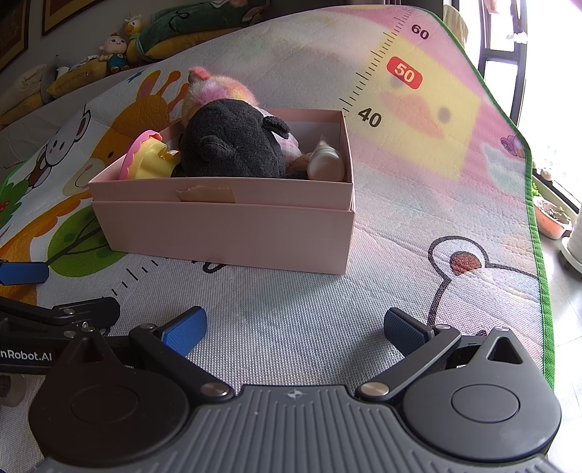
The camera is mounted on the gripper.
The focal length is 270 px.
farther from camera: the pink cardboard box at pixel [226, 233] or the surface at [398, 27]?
That would be the surface at [398, 27].
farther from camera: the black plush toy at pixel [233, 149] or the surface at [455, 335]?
That would be the black plush toy at pixel [233, 149].
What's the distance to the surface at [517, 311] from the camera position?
I'd say 14.3cm.
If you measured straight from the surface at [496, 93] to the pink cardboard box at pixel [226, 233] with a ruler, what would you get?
Roughly 303.7cm.
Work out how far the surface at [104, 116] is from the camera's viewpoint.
Depth: 39.9cm.
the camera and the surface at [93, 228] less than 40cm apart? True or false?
true
